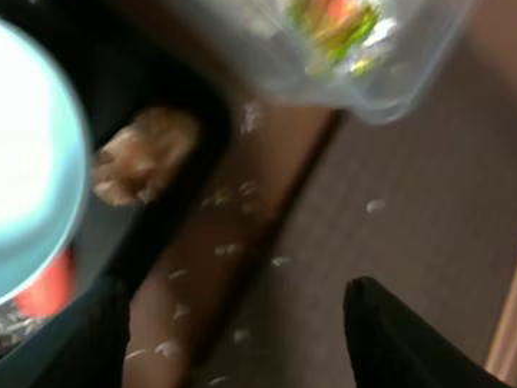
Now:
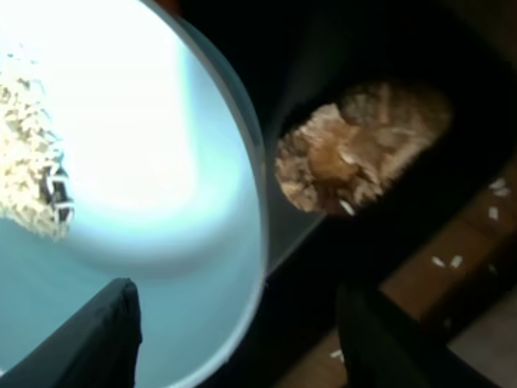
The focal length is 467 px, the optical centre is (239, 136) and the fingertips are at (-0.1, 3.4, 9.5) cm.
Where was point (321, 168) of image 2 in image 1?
[122, 172]
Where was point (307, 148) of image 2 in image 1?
[110, 159]
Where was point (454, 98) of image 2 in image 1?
[199, 118]
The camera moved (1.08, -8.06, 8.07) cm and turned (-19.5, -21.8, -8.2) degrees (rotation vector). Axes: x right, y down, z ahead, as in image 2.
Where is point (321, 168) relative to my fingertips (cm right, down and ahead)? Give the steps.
Match in image 1: (122, 172)
Lens distortion: small
Corrected for the turn = (122, 172) rotated by (19.5, 21.8, 8.2) degrees = (310, 5)
Shift in y = 5 - 168 = -163 px
Pixels from centre = 5 - 136 = -131 px
Depth = (focal length * move down - pixels from centre * move ahead) / shift = (467 * (-8.06) - (-131) * 8.07) / (-163) = (-3764.02 - (-1057.17)) / (-163) = -2706.85 / (-163) = 16.6 cm
Right of the camera = (x - centre x) * depth / focal length = (321 - 239) * 16.6 / 467 = 2.9 cm
Down from the camera = (y - centre y) * depth / focal length = (168 - 136) * 16.6 / 467 = 1.1 cm
From the fingertips = (right, down, depth) - fingertips = (2.9, 1.1, 16.6) - (-0.1, 3.4, 9.5) = (3.0, -2.3, 7.1) cm
Would closing now pinch that exact spot? no
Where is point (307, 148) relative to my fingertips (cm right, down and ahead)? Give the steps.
Match in image 1: (110, 159)
Lens distortion: small
Corrected for the turn = (110, 159) rotated by (19.5, 21.8, 8.2) degrees = (300, -10)
Shift in y = -10 - 148 = -158 px
Pixels from centre = -10 - 136 = -146 px
Depth = (focal length * move down - pixels from centre * move ahead) / shift = (467 * (-8.06) - (-146) * 8.07) / (-158) = (-3764.02 - (-1178.22)) / (-158) = -2585.8 / (-158) = 16.4 cm
Right of the camera = (x - centre x) * depth / focal length = (307 - 239) * 16.4 / 467 = 2.4 cm
Down from the camera = (y - centre y) * depth / focal length = (148 - 136) * 16.4 / 467 = 0.4 cm
From the fingertips = (right, down, depth) - fingertips = (2.4, 0.4, 16.4) - (-0.1, 3.4, 9.5) = (2.5, -3.0, 6.9) cm
Would closing now pinch that exact spot? no
